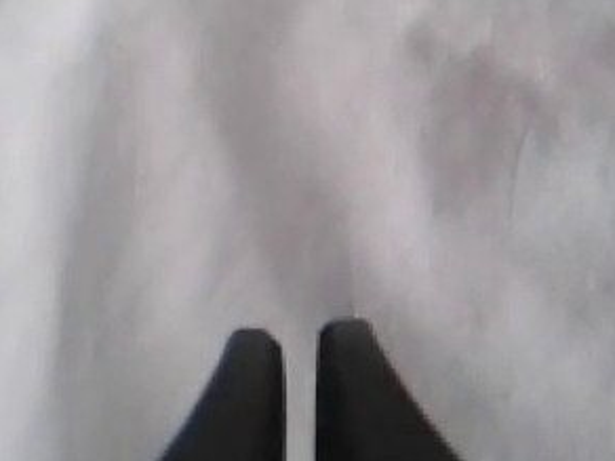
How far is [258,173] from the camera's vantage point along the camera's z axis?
0.21 meters

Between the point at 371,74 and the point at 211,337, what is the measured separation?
62mm

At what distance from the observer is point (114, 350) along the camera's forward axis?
209 mm

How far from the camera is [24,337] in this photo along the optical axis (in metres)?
0.21

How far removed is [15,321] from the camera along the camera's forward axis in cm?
21.0

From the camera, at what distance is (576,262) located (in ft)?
0.65

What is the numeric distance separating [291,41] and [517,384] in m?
0.08

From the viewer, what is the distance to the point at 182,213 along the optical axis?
0.696 feet

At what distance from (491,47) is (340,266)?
0.178ft

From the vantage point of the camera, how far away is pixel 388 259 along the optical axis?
0.20 metres

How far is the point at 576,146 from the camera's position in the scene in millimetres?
203

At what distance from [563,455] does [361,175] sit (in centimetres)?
6.3

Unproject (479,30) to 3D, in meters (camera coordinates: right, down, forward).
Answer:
(0.035, -0.041, 0.211)

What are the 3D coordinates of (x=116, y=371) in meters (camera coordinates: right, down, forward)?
(-0.037, 0.027, 0.208)

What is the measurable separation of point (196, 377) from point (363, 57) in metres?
0.07

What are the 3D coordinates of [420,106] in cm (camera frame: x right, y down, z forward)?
(2.3, -2.5, 20.9)

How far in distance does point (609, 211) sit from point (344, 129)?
5.4 cm

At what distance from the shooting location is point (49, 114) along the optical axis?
218mm
